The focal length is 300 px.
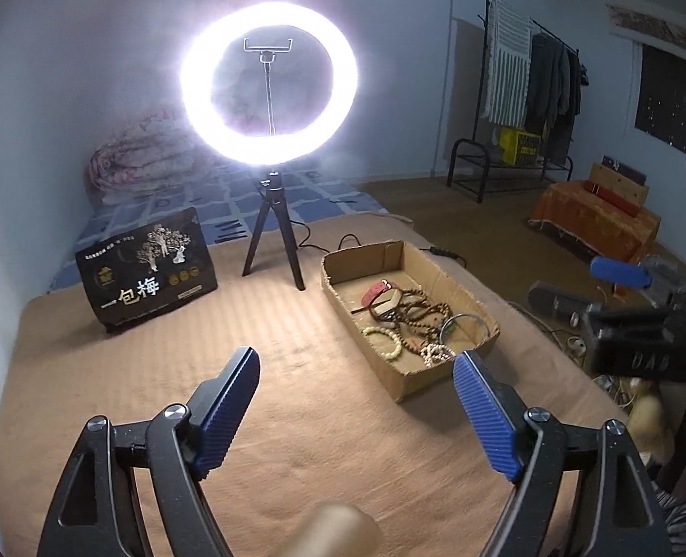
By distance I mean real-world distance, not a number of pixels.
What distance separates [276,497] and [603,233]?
67.50 inches

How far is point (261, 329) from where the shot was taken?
17.27 inches

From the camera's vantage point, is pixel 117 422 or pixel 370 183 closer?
pixel 117 422

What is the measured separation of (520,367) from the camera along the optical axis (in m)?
0.375

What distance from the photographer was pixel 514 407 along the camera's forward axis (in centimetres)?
8.1

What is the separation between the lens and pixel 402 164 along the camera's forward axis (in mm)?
2052

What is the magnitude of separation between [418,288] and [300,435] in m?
0.321

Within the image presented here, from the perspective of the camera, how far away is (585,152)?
1989 millimetres

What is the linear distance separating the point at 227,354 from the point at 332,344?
150 millimetres

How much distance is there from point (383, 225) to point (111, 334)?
25.41 inches

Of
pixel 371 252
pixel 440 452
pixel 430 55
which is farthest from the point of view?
pixel 430 55

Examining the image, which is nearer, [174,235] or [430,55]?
[174,235]

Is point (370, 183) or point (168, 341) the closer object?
point (168, 341)

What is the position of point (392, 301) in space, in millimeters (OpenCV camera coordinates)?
(77, 36, 463)

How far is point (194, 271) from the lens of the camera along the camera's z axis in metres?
0.464

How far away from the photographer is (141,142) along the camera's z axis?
0.845 metres

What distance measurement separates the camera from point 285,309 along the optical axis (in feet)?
1.567

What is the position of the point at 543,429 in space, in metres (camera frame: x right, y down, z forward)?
(0.060, 0.046, 0.067)

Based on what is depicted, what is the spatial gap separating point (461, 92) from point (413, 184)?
2.916ft

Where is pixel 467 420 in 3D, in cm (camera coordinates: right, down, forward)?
(15.1, 17.5, 31.5)

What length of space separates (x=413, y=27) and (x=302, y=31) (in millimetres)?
1783

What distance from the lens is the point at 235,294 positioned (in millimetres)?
502

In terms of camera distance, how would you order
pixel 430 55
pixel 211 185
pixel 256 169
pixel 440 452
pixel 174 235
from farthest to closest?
1. pixel 430 55
2. pixel 256 169
3. pixel 211 185
4. pixel 174 235
5. pixel 440 452
